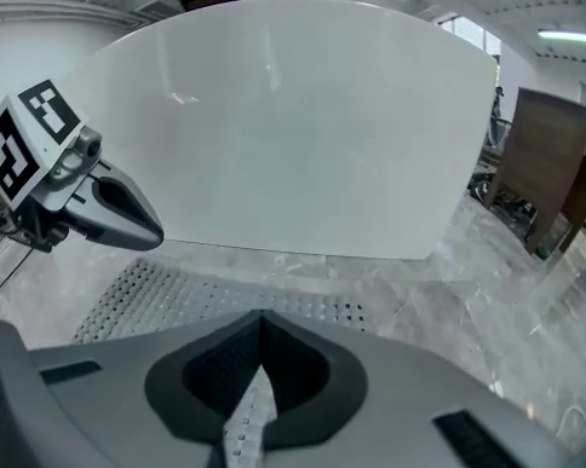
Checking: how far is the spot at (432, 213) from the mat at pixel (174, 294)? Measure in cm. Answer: Somewhere around 68.1 cm.
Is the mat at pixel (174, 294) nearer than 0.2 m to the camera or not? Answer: No
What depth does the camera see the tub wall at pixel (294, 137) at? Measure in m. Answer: It's 0.331 m away.
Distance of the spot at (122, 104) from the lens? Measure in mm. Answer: It's about 251 mm away.
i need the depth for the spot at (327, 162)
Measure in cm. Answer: Its depth is about 36.4 cm.
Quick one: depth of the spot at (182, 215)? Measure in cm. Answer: About 45.4 cm from the camera.
